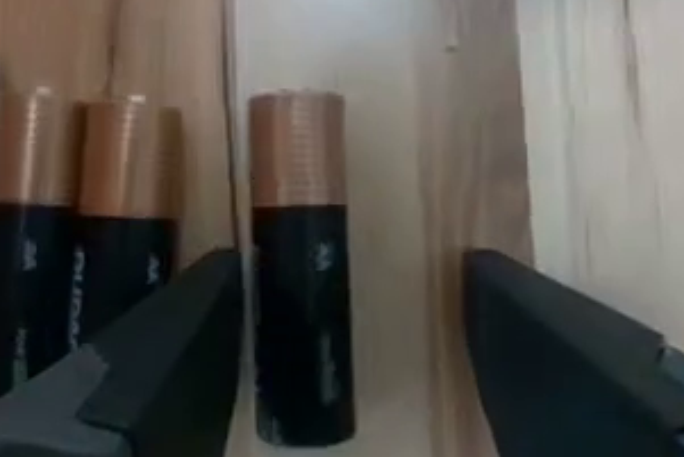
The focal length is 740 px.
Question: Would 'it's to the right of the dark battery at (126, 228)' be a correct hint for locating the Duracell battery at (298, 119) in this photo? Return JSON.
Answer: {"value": "yes"}

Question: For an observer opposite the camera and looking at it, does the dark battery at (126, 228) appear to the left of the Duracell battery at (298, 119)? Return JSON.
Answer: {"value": "no"}

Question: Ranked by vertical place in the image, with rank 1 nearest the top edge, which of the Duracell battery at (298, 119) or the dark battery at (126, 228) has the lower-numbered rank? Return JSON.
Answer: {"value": "the Duracell battery"}

